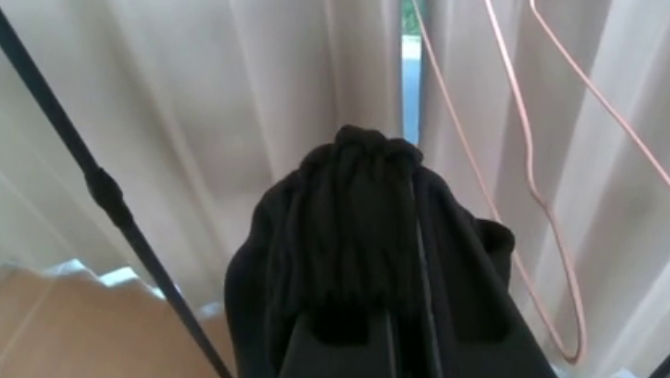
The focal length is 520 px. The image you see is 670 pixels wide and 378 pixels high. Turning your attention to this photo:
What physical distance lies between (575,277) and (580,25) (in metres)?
0.54

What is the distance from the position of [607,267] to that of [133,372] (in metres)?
1.20

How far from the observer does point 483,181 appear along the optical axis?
825mm

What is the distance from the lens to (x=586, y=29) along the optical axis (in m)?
0.54

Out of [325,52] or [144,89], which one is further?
[144,89]

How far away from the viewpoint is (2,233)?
148.5cm

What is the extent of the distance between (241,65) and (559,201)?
0.48 metres

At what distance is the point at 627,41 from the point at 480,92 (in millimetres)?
183

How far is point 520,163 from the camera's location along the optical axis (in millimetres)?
766

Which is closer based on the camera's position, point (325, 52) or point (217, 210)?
point (325, 52)

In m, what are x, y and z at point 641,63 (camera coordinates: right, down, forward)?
(0.354, -0.145, 0.598)

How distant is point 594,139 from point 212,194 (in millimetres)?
667

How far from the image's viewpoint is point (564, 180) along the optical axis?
0.71m

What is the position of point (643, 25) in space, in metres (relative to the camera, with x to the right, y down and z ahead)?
(0.326, -0.173, 0.548)

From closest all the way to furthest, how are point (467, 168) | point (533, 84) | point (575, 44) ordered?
1. point (575, 44)
2. point (533, 84)
3. point (467, 168)

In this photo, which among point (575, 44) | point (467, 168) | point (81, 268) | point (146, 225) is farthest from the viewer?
point (81, 268)

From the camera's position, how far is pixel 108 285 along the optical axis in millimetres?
1624

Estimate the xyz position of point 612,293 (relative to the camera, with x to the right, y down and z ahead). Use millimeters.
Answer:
(494, 185, 914)

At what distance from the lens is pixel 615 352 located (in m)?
1.01

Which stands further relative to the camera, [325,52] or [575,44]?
[325,52]

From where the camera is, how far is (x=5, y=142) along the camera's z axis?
112.3cm

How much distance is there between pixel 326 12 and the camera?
0.66 metres

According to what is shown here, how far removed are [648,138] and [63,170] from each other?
3.598ft
